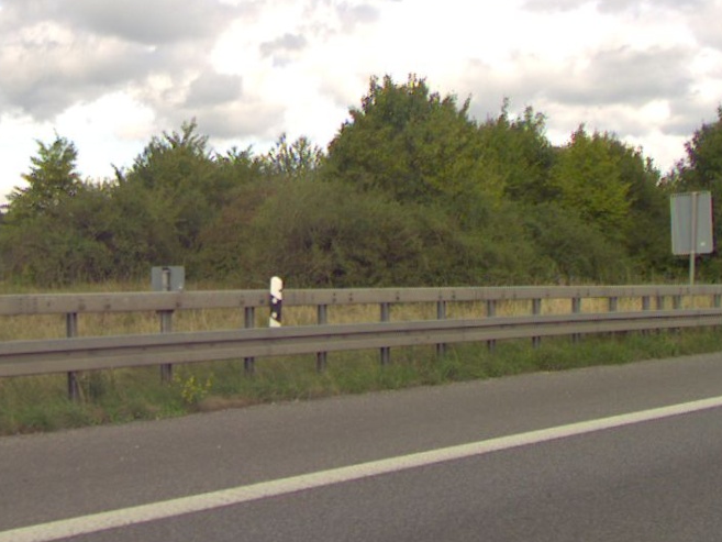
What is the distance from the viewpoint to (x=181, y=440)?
29.3 ft

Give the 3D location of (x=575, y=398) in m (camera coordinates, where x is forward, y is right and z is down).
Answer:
(12.85, 2.22, 1.34)

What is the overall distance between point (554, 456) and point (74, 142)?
3186cm

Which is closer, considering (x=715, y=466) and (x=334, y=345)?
(x=715, y=466)

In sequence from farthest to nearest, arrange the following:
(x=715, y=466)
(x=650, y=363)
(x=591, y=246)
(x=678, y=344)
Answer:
1. (x=591, y=246)
2. (x=678, y=344)
3. (x=650, y=363)
4. (x=715, y=466)

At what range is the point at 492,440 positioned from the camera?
972cm

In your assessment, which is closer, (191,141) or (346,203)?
(346,203)

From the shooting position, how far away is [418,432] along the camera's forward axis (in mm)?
9896

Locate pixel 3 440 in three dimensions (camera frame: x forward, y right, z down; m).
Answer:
(8.51, -2.87, 1.34)

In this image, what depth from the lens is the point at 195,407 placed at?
1082 centimetres

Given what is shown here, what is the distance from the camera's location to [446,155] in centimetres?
3495

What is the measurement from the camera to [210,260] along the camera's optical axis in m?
39.4

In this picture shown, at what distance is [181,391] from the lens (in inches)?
431

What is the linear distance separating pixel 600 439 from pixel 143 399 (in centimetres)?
406

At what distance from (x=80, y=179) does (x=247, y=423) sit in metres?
30.8

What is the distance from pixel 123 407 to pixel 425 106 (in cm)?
2655

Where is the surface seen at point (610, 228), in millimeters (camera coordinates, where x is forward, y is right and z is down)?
(47059, 9437, -1631)

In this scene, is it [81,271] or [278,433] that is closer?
[278,433]

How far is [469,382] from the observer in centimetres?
1413

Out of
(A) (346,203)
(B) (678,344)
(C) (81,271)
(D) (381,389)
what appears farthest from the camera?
(C) (81,271)

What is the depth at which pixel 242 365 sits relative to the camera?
12702 mm

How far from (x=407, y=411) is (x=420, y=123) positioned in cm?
2444

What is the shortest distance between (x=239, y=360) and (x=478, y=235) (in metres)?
19.1
